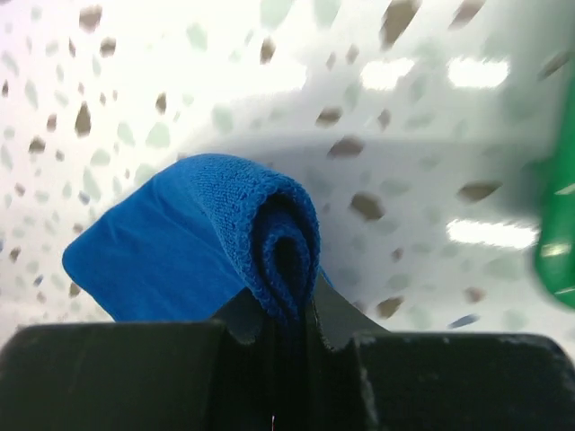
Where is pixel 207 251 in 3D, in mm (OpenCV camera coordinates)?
(-62, 22, 252)

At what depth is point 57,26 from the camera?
24.2 centimetres

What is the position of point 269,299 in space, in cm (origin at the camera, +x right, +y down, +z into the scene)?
(-0.6, 2.0, 9.2)

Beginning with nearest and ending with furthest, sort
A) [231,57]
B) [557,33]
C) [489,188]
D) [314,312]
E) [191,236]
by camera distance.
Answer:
1. [314,312]
2. [557,33]
3. [489,188]
4. [231,57]
5. [191,236]

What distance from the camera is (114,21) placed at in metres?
0.228

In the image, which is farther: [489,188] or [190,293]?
[190,293]

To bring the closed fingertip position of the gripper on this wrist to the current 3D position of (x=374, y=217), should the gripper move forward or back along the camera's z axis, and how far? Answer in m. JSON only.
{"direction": "forward", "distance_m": 0.068}

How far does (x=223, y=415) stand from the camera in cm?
3.9

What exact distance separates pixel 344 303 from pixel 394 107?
0.453ft

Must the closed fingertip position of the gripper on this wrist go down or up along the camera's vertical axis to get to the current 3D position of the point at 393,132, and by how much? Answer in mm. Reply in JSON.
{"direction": "up", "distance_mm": 68}

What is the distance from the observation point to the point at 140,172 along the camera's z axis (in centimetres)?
26.2

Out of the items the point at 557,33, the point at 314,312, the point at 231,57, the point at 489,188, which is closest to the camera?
the point at 314,312

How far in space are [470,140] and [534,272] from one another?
8.5 cm

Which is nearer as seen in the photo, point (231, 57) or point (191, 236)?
point (231, 57)

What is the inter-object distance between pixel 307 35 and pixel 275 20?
21mm

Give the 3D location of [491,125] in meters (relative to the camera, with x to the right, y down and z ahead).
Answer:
(0.102, -0.050, 0.182)

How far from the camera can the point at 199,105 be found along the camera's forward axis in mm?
229

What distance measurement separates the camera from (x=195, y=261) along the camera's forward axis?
0.259 m

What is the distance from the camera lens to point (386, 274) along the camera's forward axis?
227 millimetres

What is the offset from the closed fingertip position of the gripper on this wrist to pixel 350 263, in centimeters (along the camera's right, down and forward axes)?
(3.8, 1.0, 8.3)

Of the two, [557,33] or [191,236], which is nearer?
[557,33]

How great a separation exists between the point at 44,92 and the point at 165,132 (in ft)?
0.360

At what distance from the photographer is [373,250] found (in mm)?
225

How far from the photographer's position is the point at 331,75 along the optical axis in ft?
0.650

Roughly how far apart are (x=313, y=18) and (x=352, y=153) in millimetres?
77

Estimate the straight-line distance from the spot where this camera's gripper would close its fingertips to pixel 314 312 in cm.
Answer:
6.5

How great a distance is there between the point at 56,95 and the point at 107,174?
68 millimetres
